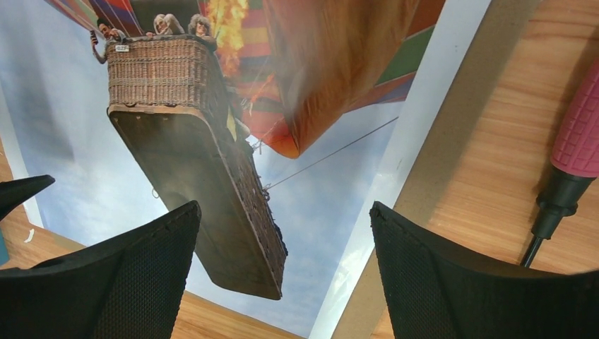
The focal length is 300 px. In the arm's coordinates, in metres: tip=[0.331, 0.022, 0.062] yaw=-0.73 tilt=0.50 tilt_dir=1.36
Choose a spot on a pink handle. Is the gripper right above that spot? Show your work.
Pink handle: at (575, 157)
Going straight down, the gripper lands at: (303, 174)
Error right in the picture ≈ 0.123 m
Error up in the picture ≈ 0.031 m
Picture right, in the arm's axes = (cos(yaw), sin(yaw)) = (cos(-0.73), sin(-0.73)) = (0.745, -0.667)
Picture up, in the arm's axes = (-sin(yaw), cos(yaw)) = (0.667, 0.745)
Move = error right × picture right + error up × picture up = 0.123 × (0.745, -0.667) + 0.031 × (0.667, 0.745) = (0.112, -0.059) m
New position = tip + move = (0.331, 0.022) + (0.112, -0.059) = (0.443, -0.037) m
Length of the move = √(0.112² + (-0.059)²) = 0.127 m
Lined up (within 0.02 m)? 0.127 ≥ 0.02, so no
